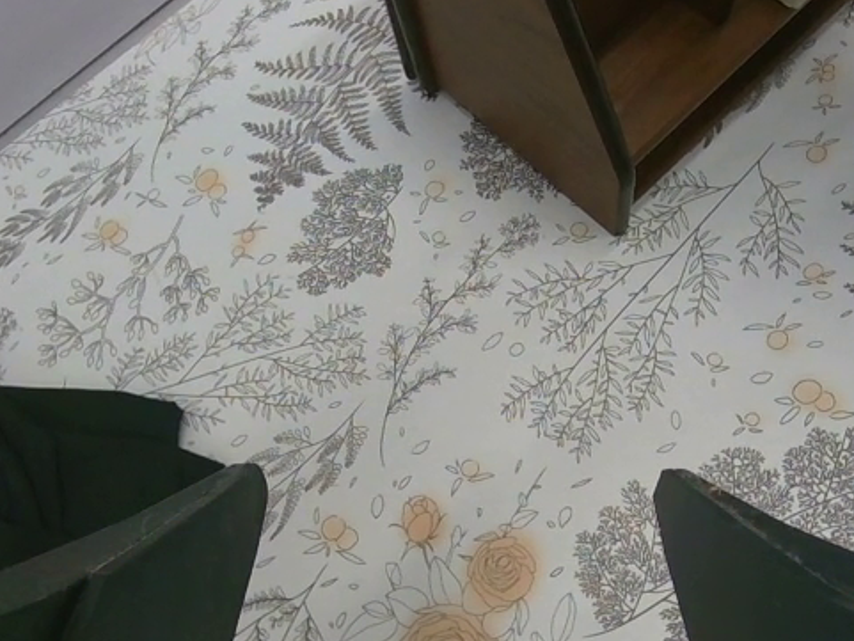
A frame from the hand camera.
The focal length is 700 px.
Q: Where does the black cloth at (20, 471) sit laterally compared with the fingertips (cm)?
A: 19.8 centimeters left
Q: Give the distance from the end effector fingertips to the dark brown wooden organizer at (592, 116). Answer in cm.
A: 16.0 centimeters
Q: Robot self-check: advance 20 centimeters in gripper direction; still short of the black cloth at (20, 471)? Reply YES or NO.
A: NO
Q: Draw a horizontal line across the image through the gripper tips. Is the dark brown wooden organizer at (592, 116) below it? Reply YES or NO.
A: NO
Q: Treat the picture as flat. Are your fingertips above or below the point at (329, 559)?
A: above
